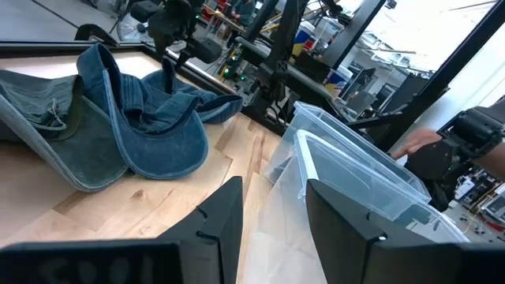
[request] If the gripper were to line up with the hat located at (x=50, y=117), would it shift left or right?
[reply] My answer: left.
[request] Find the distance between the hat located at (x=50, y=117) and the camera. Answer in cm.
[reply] Roughly 18.2 centimetres from the viewpoint.
